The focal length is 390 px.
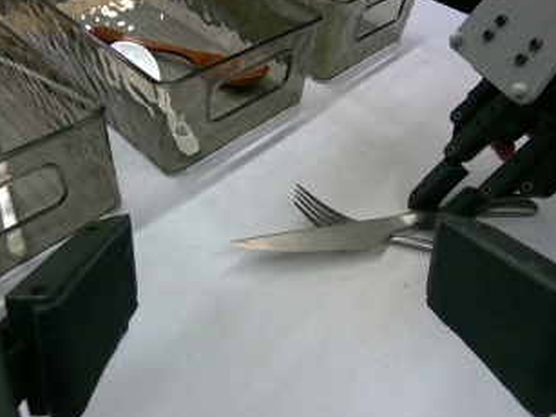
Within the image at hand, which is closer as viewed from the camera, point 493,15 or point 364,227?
point 493,15

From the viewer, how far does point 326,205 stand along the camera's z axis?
27.6 centimetres

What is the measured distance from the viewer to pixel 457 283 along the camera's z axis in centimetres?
8.8

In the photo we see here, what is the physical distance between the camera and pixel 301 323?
0.22 meters

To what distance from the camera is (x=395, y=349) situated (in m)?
0.22

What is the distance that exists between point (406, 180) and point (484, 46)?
12.5 cm

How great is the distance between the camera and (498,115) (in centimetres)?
23.8

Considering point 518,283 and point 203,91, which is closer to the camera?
point 518,283

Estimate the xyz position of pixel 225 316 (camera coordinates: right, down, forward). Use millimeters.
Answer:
(-30, 60, 218)

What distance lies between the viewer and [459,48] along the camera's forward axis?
0.685 feet

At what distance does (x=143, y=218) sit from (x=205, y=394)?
117mm

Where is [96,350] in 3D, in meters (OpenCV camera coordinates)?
(-0.036, 0.028, 0.076)

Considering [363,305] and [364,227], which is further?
[364,227]

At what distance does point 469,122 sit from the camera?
255mm

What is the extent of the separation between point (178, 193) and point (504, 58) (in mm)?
201

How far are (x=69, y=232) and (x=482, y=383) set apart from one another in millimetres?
250

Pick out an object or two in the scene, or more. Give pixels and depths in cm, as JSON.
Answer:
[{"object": "fork", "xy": [317, 209], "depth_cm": 27.2}]

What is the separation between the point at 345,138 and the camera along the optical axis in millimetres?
332
